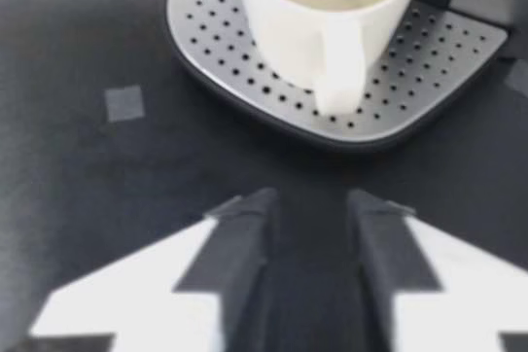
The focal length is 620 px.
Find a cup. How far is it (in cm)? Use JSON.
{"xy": [323, 21], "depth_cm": 22.7}
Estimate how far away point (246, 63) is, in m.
0.312
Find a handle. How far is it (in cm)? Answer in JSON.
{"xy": [340, 83], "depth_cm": 23.3}
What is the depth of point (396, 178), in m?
0.337
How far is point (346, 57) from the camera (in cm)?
23.0
